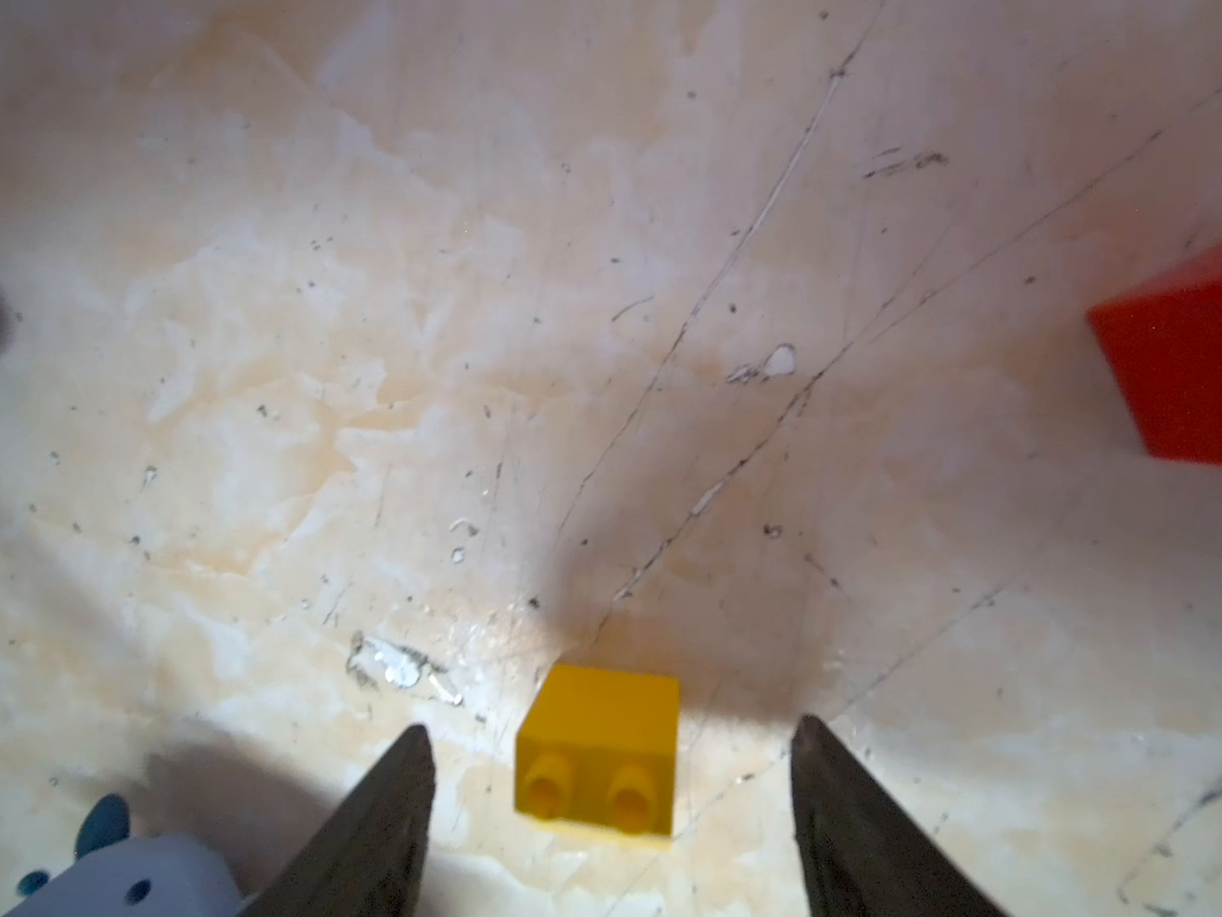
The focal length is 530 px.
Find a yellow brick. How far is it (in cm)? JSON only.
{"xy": [596, 741], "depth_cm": 10.1}
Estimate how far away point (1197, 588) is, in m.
0.11
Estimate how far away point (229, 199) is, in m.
0.14
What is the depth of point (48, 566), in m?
0.15
